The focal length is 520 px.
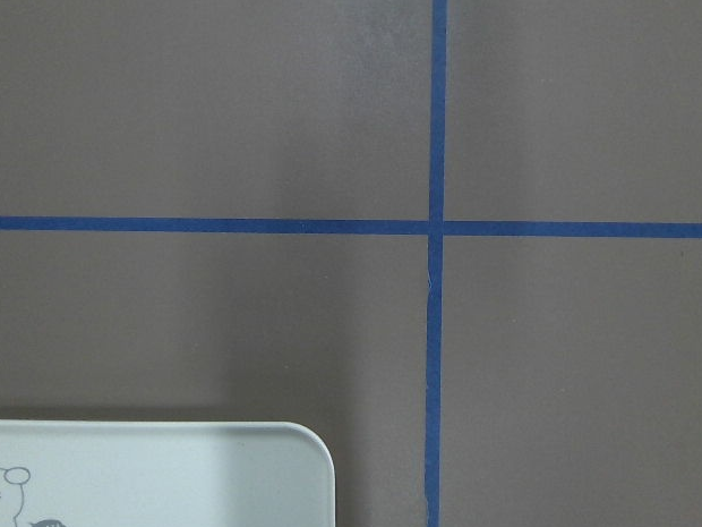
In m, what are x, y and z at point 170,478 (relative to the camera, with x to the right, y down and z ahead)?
(-0.125, 0.150, 0.365)

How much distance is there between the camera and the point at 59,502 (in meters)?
0.369

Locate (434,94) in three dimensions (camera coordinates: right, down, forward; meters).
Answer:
(0.059, -0.119, 0.367)

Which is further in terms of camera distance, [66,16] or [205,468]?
[66,16]

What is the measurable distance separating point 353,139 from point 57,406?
0.285m

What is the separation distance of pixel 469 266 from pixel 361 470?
15.9cm

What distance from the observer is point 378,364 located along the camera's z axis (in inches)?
14.29

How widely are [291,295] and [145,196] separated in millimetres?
128

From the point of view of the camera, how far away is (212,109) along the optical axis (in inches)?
14.83

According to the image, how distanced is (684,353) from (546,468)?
0.400ft

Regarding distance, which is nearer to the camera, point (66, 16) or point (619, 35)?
point (619, 35)

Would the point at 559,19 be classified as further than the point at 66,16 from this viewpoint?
No

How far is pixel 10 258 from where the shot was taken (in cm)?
38.2

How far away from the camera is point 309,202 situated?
0.370 m

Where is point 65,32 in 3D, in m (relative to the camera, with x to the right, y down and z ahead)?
(-0.212, -0.172, 0.386)

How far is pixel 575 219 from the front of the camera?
0.358 meters

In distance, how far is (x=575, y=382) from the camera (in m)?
0.355

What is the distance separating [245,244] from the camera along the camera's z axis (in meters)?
0.372

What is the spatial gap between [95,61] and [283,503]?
13.56 inches

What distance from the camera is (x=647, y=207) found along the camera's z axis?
355mm

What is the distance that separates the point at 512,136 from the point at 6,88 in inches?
14.65
